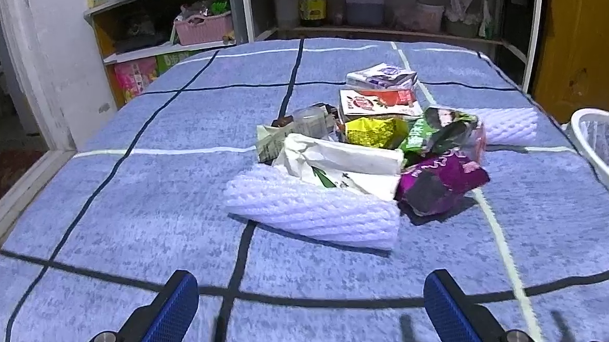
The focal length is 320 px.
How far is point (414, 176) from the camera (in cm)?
19.5
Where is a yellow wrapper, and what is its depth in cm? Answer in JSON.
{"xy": [374, 131], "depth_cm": 23.6}
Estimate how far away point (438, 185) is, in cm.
18.6
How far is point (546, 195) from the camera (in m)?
0.214
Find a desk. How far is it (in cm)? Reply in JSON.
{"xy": [109, 216], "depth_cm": 22.6}
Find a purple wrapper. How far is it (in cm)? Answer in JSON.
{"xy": [441, 183], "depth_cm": 18.4}
